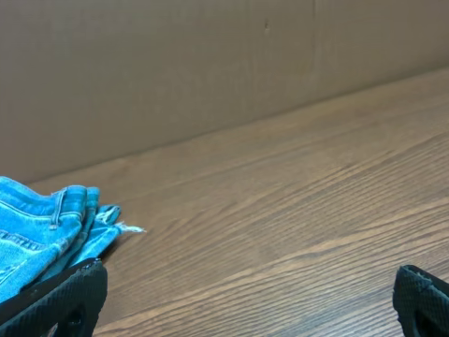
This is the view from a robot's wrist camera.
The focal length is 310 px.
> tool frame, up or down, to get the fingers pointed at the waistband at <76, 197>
down
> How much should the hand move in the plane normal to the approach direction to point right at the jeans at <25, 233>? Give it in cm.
left: 26.1 cm / down: 14.7 cm
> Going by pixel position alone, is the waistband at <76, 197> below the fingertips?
no
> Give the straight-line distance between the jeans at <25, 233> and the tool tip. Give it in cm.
approximately 36.4 cm
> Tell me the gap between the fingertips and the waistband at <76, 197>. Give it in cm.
approximately 33.0 cm
